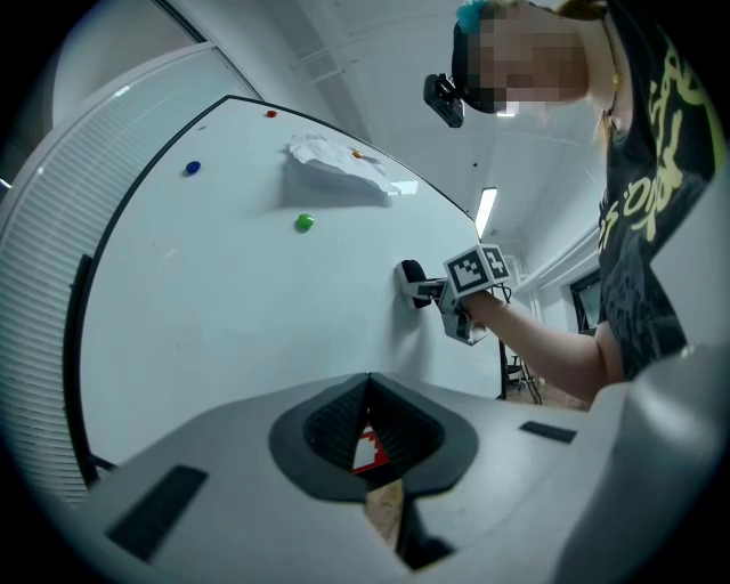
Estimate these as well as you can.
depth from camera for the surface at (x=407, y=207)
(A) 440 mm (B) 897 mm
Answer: A
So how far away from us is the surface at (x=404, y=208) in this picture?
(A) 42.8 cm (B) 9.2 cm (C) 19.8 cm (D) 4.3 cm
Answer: A
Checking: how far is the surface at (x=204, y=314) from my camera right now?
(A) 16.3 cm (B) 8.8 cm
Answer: A
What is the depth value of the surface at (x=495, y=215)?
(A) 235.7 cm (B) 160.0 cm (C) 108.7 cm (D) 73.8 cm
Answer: A
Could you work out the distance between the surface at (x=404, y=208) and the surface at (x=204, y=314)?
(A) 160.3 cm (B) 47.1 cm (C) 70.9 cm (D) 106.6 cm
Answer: B
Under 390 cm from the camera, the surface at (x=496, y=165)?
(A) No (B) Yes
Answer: B
